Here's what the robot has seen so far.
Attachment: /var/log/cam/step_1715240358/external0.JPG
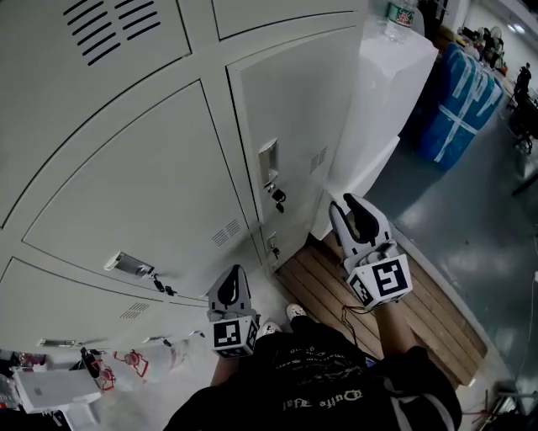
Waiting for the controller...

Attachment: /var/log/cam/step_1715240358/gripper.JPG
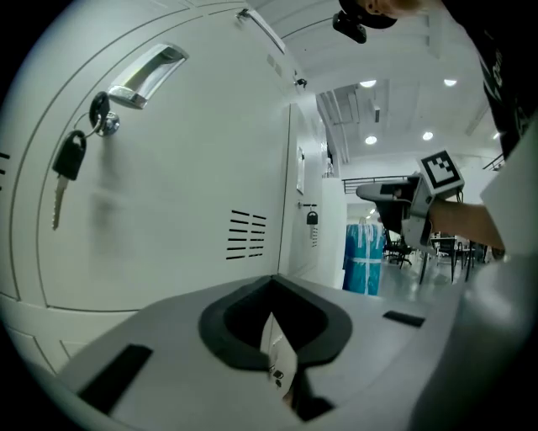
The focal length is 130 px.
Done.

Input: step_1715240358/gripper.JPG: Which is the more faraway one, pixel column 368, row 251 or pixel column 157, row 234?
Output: Pixel column 368, row 251, I'd say.
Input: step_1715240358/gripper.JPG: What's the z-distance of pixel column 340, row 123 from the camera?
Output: Roughly 387.0 cm.
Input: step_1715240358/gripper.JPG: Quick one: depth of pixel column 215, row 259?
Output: About 12.7 cm.
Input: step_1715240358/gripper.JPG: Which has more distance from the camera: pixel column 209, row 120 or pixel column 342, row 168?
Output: It would be pixel column 342, row 168.
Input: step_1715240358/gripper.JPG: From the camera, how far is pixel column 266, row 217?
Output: Approximately 20.1 cm.
